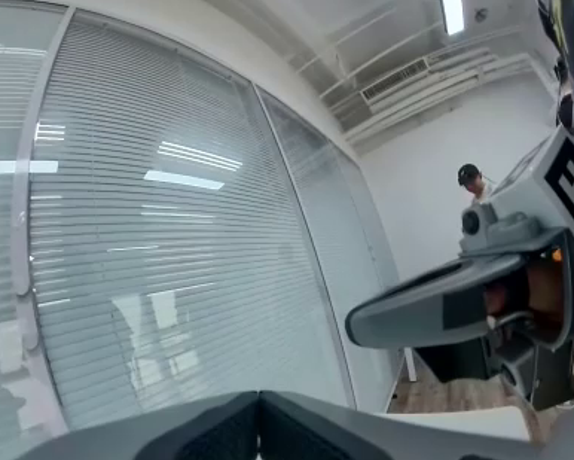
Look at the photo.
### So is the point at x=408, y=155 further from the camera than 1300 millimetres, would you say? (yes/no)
Yes

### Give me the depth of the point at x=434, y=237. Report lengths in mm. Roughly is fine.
2475 millimetres

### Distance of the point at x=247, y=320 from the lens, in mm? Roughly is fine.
604 millimetres

